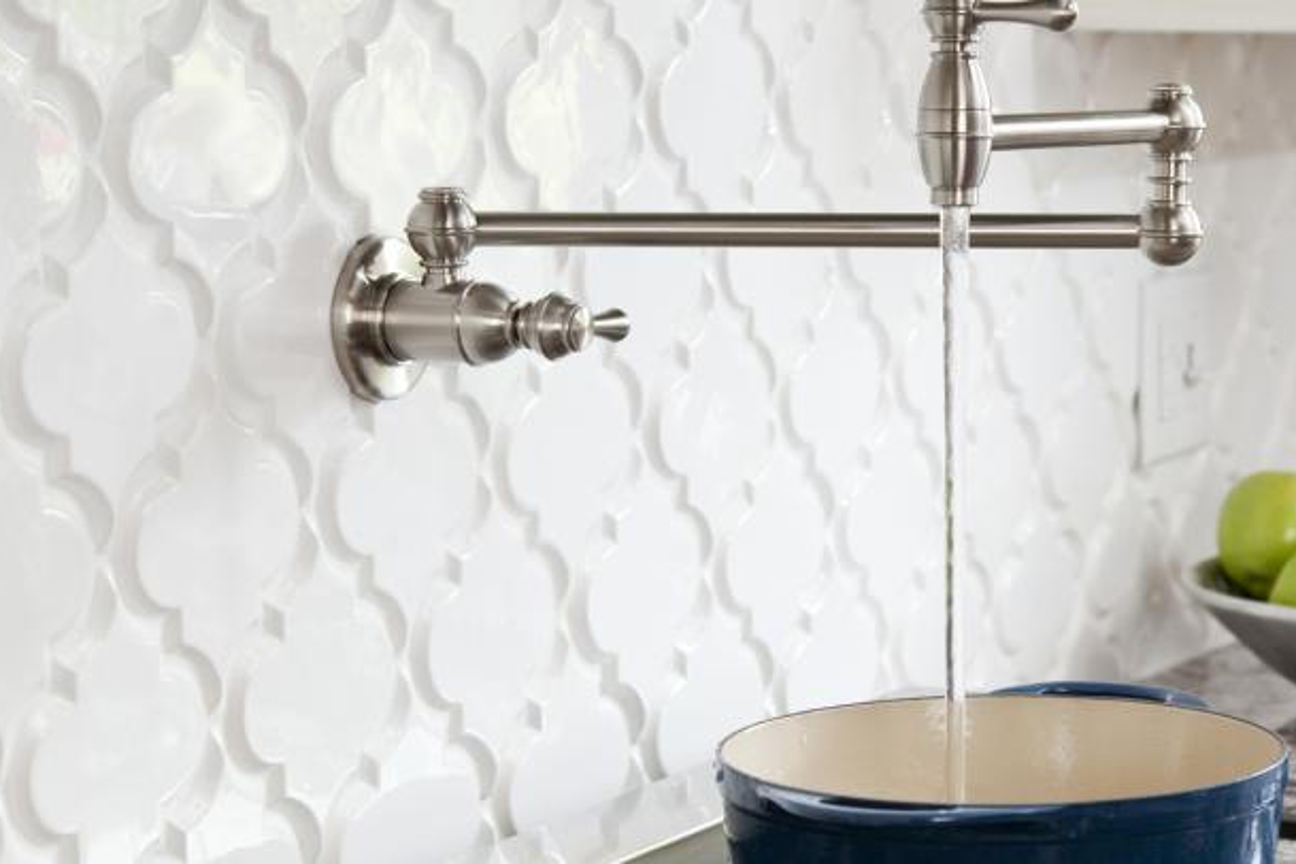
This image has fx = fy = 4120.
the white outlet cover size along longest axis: 0.4ft
